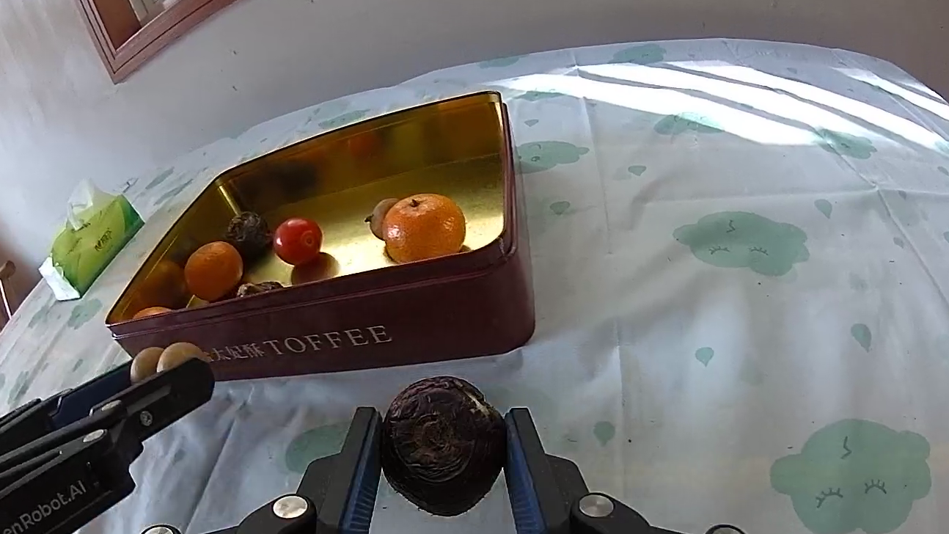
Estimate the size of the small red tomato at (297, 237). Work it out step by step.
True span ≈ 2.9 cm
Edges: (293, 265), (301, 218)
Span in pixels = √((301 − 293)² + (265 − 218)²) = 48 px
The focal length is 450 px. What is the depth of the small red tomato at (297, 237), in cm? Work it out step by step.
Depth = focal length × true span ÷ span in pixels = 450 × 2.9 ÷ 48 = 27.2 cm
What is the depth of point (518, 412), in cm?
11.5
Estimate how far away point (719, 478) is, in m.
0.12
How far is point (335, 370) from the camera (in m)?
0.20
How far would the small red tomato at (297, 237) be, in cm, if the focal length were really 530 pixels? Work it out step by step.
Depth = focal length × true span ÷ span in pixels = 530 × 2.9 ÷ 48 = 32.0 cm
